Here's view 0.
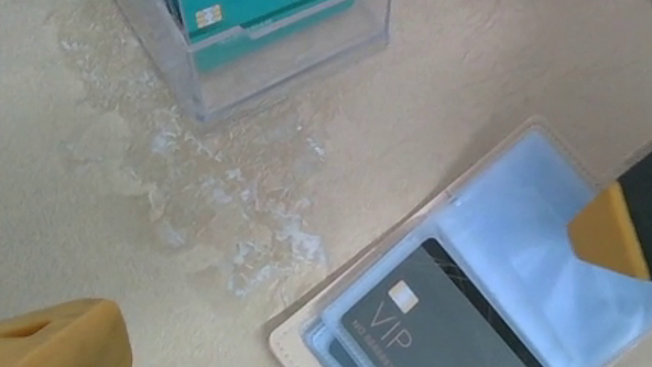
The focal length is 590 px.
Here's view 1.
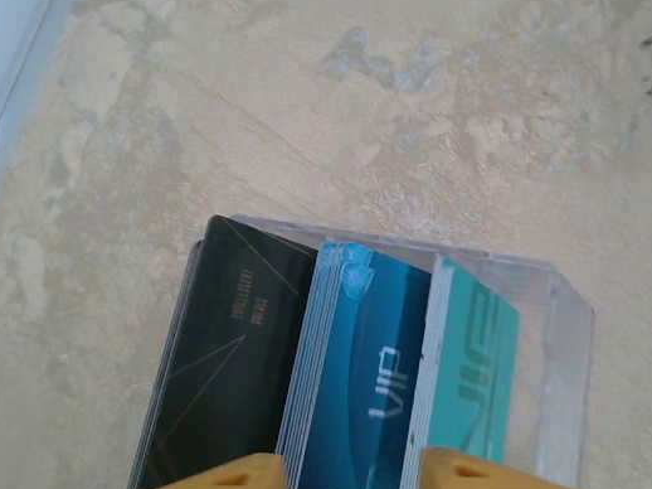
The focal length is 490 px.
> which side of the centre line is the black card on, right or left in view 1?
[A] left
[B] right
[A] left
